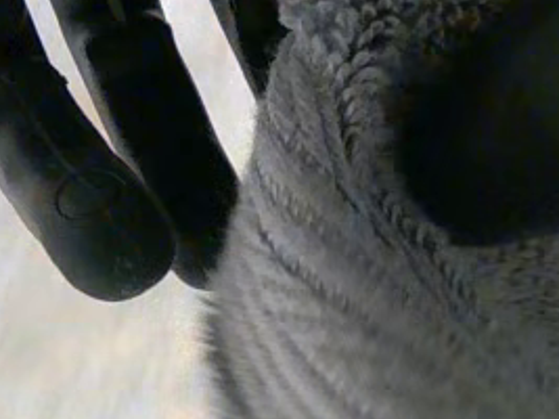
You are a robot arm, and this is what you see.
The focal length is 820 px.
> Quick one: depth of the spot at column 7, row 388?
27.9 inches.
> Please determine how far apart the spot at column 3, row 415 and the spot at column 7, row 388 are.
1.0 inches.
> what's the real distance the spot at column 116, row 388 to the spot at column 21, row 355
3.3 inches.
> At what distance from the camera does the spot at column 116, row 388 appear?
27.9 inches.
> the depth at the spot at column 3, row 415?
27.9 inches.
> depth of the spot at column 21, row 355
27.8 inches.
